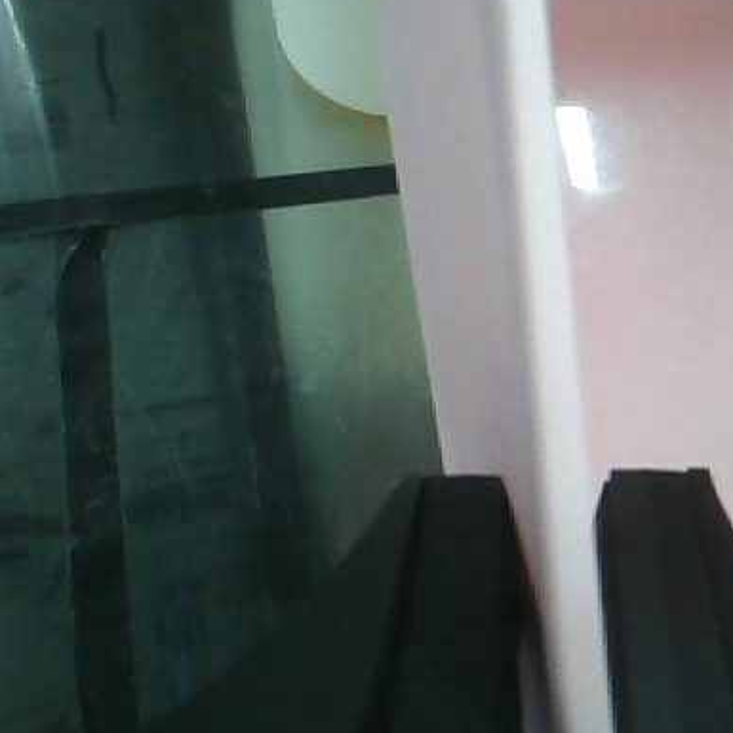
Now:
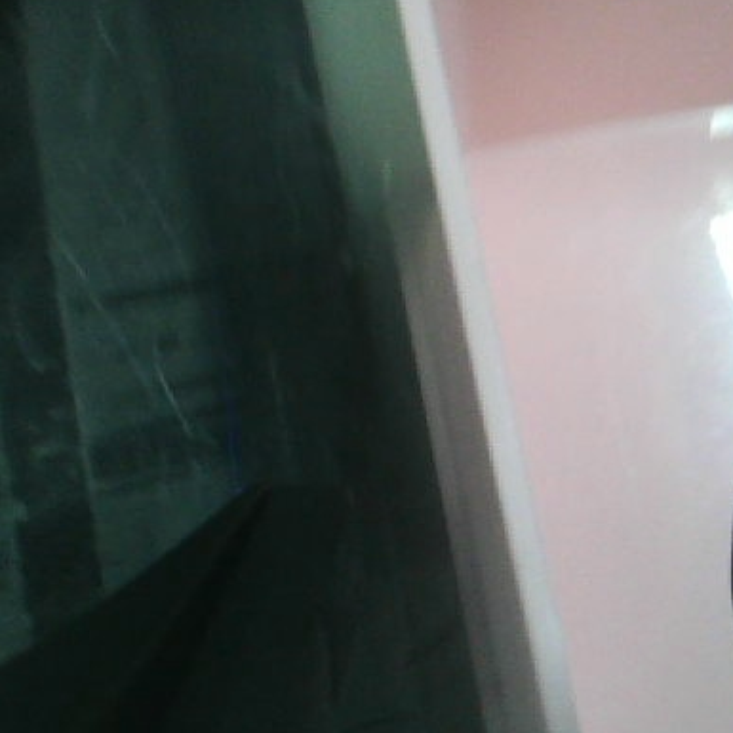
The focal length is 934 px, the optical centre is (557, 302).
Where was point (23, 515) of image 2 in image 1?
[77, 545]
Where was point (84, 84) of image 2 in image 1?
[142, 281]
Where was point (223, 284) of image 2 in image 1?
[223, 401]
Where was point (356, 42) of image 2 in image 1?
[319, 259]
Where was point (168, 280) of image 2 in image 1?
[187, 399]
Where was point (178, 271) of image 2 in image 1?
[193, 393]
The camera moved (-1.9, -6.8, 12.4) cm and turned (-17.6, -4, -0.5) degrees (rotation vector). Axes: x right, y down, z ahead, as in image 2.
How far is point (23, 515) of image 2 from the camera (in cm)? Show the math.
In image 1: (77, 545)
Lens distortion: small
Without the rotation = (77, 545) rotated by (17.6, 4, 0.5) degrees = (169, 246)
Shift in y = 246 - 515 = -269 px
Pixels from centre = 246 - 302 = -56 px
Depth = (focal length * move down - pixels from centre * move ahead) / shift = (934 * (-6.8) - (-56) * 12.4) / (-269) = (-6351.2 - (-694.4)) / (-269) = -5656.8 / (-269) = 21.0 cm
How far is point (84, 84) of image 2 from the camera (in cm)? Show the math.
In image 1: (142, 281)
Lens distortion: small
Without the rotation = (142, 281) rotated by (17.6, 4, 0.5) degrees = (199, -16)
Shift in x = 199 - 84 = 115 px
Pixels from centre = 199 - 557 = -358 px
Depth = (focal length * move right - pixels from centre * move ahead) / shift = (934 * (-1.9) - (-358) * 12.4) / 115 = (-1774.6 - (-4439.2)) / 115 = 2664.6 / 115 = 23.2 cm
